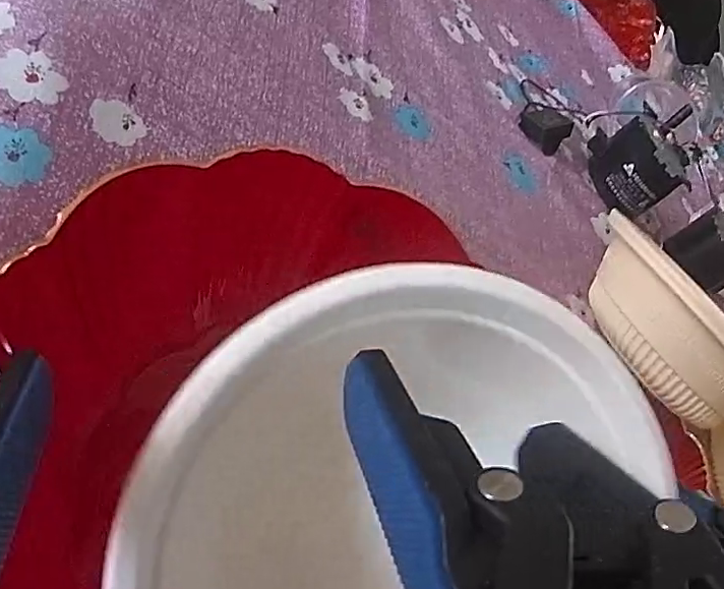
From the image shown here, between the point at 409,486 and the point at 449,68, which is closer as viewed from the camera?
the point at 409,486

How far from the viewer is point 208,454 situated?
127mm

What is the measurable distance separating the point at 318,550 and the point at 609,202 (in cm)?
35.3

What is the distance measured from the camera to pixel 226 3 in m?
0.263

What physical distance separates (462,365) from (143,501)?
98 mm

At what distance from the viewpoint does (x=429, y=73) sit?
1.159ft

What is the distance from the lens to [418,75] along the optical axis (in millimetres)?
344

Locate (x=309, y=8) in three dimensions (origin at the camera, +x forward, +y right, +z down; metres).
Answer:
(0.308, -0.023, -0.151)

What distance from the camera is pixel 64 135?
0.176 m

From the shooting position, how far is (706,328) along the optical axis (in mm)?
255

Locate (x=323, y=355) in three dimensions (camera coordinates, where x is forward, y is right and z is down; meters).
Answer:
(0.153, -0.009, 0.015)

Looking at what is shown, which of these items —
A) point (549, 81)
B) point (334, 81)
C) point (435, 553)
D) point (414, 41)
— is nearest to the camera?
point (435, 553)

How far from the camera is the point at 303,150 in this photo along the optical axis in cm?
24.8

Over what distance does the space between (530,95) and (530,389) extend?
31.0 cm

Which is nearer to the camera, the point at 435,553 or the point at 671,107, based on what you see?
the point at 435,553

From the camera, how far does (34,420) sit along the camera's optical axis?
0.096 meters

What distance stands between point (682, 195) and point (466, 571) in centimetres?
55.9

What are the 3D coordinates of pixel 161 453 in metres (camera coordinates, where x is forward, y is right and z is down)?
(0.116, -0.038, 0.032)

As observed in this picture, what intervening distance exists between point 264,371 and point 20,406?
0.190ft

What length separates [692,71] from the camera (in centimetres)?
118.5

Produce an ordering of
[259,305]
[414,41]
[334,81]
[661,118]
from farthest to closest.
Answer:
[661,118] → [414,41] → [334,81] → [259,305]

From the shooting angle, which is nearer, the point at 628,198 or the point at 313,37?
the point at 313,37

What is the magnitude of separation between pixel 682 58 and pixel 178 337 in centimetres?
164.8
